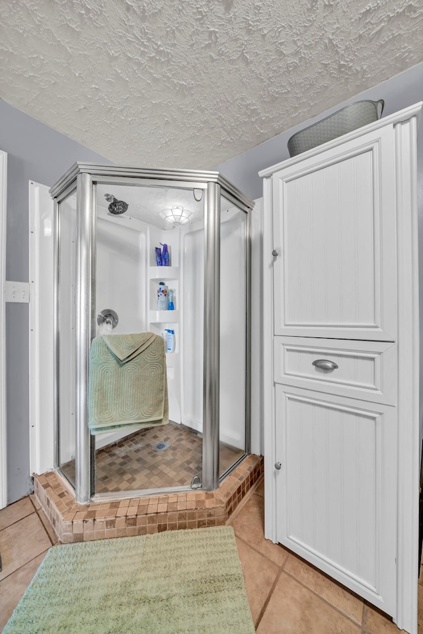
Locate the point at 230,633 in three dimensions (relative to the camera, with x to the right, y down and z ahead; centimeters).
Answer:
(6, 97, 77)

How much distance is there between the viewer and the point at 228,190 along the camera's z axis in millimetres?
1320

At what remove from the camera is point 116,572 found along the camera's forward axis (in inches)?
37.3

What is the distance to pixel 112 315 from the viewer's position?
1.30 m

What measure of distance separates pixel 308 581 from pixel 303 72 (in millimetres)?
2078

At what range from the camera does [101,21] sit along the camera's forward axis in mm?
901

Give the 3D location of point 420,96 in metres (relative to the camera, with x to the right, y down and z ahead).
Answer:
(0.90, -0.95, 1.08)

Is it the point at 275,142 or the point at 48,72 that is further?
the point at 275,142

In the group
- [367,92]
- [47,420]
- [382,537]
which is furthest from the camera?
[47,420]

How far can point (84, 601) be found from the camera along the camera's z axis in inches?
33.6

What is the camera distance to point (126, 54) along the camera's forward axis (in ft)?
3.35

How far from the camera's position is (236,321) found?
146 centimetres

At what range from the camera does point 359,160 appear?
33.9 inches

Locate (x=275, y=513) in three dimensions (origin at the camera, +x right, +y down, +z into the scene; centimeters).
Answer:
(28, 85, 108)

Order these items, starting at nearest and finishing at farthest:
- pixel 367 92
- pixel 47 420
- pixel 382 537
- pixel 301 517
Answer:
pixel 382 537 < pixel 301 517 < pixel 367 92 < pixel 47 420

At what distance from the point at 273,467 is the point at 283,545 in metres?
0.33

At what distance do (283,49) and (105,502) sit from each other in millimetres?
2090

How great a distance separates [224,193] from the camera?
130 cm

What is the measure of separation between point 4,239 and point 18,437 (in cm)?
103

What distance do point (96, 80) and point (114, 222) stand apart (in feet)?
1.99

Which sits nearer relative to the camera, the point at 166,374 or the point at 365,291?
the point at 365,291

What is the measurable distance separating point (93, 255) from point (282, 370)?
101 cm

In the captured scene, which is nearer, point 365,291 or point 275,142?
point 365,291
